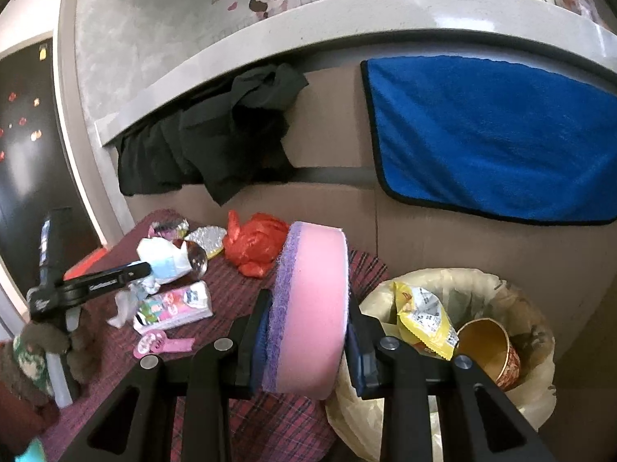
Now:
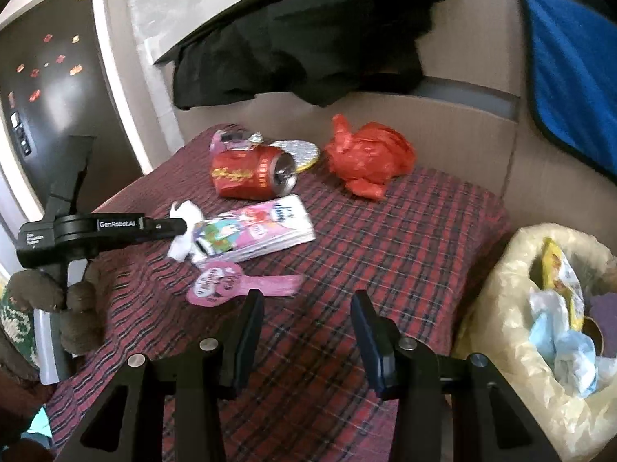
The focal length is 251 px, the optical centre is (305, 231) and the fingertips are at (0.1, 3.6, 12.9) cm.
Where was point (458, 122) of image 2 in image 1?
[327, 200]
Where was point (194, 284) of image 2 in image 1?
[138, 345]
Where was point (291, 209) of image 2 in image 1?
[196, 293]
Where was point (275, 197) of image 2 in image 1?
[191, 281]
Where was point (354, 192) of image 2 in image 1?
[244, 273]
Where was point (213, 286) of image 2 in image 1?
[148, 346]
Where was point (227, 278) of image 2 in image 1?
[157, 340]
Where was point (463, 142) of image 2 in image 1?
[334, 216]
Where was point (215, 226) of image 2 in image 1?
[148, 304]
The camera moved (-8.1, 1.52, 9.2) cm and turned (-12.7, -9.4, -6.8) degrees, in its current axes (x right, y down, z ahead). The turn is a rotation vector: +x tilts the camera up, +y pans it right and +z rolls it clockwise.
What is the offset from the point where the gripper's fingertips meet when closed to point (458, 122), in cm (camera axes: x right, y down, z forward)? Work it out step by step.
Same point in image 1: (327, 200)
Lens distortion: too large to triangulate
Estimated depth ≈ 22.9 cm
Right of the camera ≈ 17.6 cm
Down from the camera ≈ -12.6 cm
From the fingertips = (right, down, depth) - fingertips = (17.6, -12.6, 22.9) - (0.1, 3.6, 12.9) = (17.5, -16.2, 10.0) cm
Between the fingers? no
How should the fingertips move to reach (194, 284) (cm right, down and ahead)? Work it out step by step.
Same point in image 1: (138, 345)
Lens distortion: too large to triangulate
Estimated depth ≈ 18.8 cm
Right of the camera ≈ -9.1 cm
Down from the camera ≈ 4.4 cm
From the fingertips = (right, down, depth) - fingertips = (-9.1, 4.4, 18.8) - (0.1, 3.6, 12.9) = (-9.2, 0.8, 5.9) cm
Between the fingers? no
